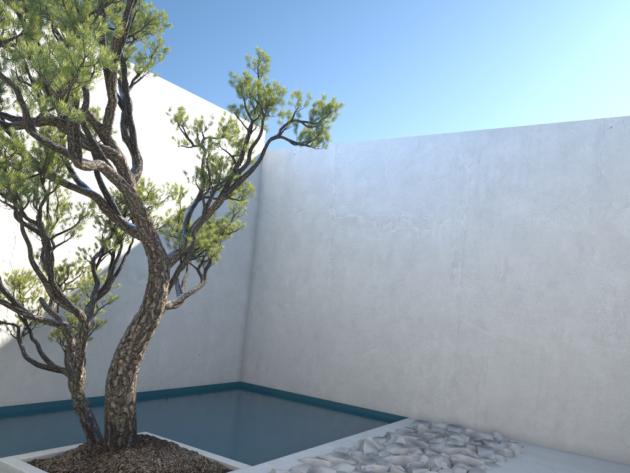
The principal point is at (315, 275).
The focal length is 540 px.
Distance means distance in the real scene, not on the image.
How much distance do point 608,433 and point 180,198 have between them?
3741 mm

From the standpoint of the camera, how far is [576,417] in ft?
14.5

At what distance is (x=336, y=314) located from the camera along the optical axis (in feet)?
18.9

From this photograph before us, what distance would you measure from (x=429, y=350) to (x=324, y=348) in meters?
1.17

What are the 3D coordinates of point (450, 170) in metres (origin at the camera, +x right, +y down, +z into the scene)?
(1.30, -1.01, 5.20)

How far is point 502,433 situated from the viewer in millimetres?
4721

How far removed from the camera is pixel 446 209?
5.18 m

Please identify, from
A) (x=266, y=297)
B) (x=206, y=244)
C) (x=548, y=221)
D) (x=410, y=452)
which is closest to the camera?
(x=206, y=244)

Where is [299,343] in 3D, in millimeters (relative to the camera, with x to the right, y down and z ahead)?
(-172, 746, 5978)

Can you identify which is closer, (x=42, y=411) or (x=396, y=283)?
(x=42, y=411)

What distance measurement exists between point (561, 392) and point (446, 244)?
1626 mm

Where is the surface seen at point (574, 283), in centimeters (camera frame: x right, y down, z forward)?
(215, 6, 452)

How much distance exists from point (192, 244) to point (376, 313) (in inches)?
106

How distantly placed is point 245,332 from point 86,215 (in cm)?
348

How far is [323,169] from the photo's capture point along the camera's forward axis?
601 centimetres

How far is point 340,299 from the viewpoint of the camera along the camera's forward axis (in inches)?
226

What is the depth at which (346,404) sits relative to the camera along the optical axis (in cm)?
559

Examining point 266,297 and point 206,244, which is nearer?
point 206,244

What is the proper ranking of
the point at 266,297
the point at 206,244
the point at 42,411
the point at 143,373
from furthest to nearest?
the point at 266,297
the point at 143,373
the point at 42,411
the point at 206,244

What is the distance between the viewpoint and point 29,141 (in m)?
4.19

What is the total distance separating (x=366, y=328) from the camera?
5540 millimetres

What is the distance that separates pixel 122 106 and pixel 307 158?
304cm

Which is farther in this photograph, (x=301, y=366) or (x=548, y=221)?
(x=301, y=366)
